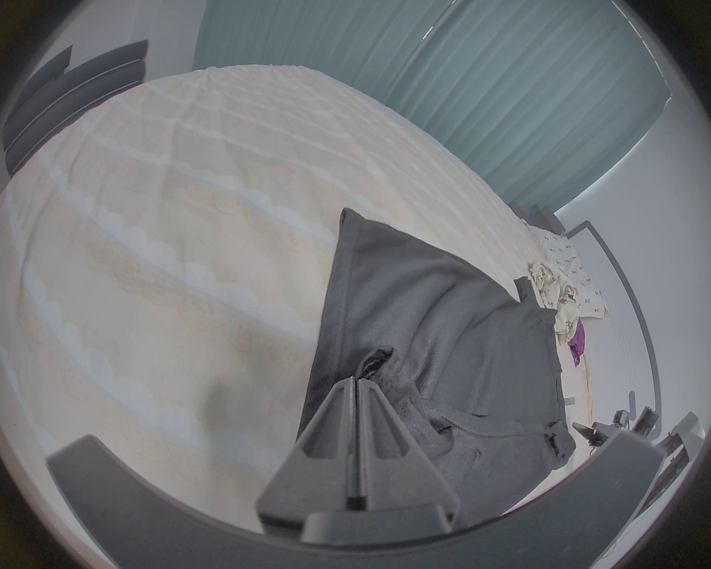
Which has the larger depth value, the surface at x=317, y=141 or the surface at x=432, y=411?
The surface at x=317, y=141.
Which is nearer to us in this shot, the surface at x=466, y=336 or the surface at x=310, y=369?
The surface at x=310, y=369.
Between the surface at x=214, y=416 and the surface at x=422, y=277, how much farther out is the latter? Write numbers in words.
One hundred seven millimetres.
